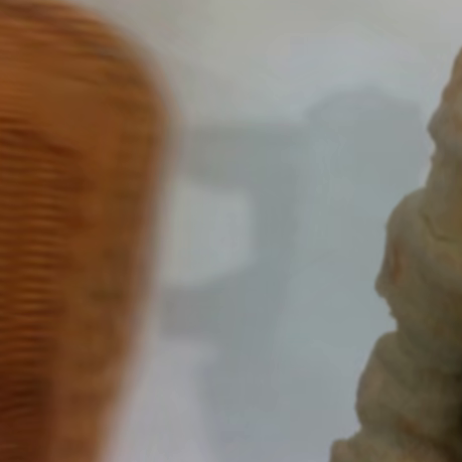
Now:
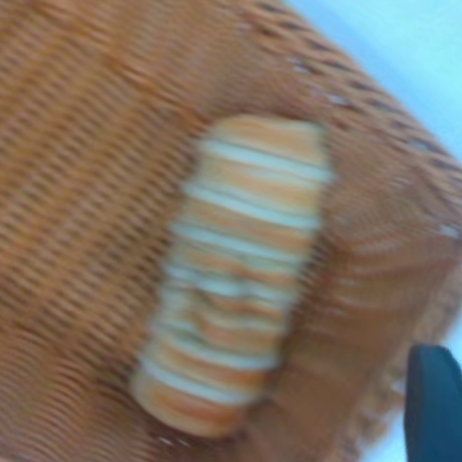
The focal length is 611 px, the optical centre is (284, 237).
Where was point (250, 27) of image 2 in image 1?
out of view
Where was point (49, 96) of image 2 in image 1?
out of view
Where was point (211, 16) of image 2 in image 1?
out of view
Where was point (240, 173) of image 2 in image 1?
out of view
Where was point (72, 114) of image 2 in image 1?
out of view
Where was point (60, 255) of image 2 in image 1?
out of view
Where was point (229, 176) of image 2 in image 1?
out of view
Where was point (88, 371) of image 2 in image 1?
out of view
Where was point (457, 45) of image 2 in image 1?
out of view
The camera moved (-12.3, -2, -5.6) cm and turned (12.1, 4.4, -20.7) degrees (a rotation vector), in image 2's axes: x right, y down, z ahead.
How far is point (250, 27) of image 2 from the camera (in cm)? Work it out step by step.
Same point in image 1: out of view, so can't triangulate
Estimated depth ~ 25.2 cm
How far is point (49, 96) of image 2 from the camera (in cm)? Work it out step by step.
Same point in image 1: out of view, so can't triangulate
Estimated depth ~ 29.3 cm
